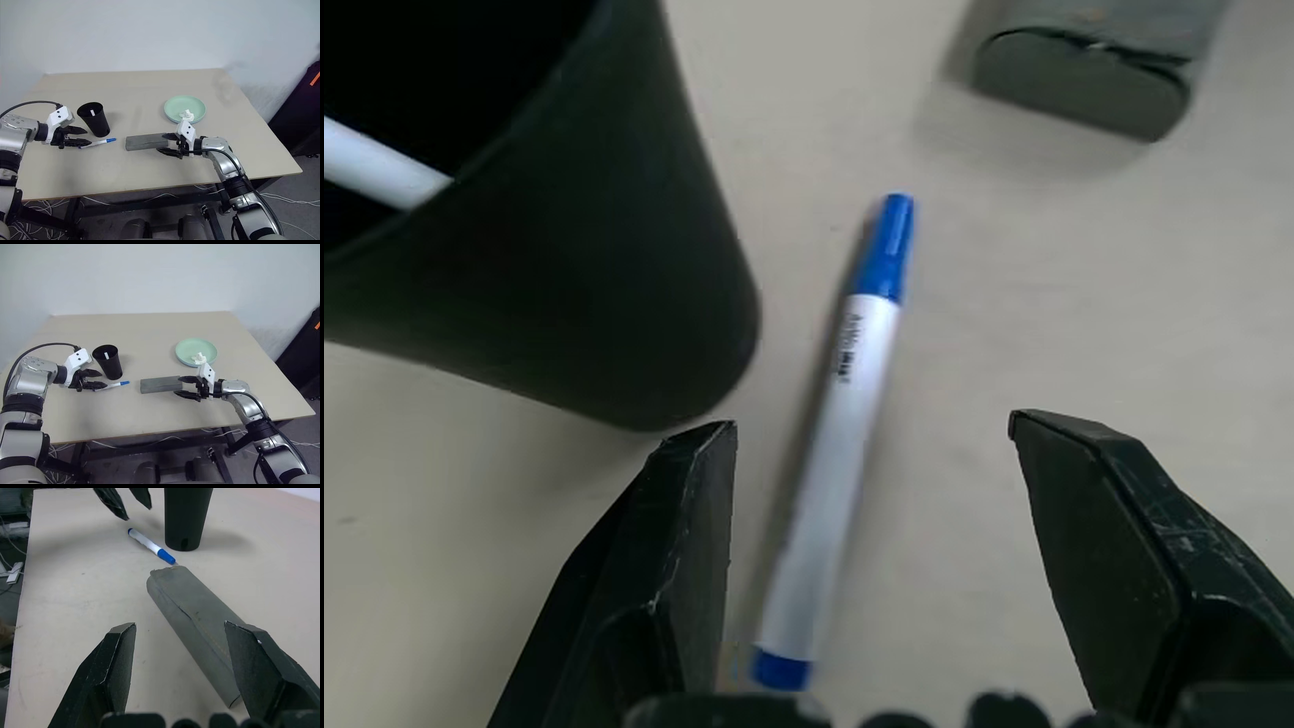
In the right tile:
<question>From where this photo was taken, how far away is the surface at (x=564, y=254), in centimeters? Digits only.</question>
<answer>8.0</answer>
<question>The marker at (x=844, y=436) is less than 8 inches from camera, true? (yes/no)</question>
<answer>yes</answer>
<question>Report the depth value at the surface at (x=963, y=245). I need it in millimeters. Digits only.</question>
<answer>170</answer>
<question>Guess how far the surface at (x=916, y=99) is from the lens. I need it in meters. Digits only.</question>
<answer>0.186</answer>
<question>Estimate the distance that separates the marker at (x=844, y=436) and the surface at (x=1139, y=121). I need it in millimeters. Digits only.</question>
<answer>122</answer>
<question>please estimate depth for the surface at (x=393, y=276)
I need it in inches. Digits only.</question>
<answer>2.6</answer>
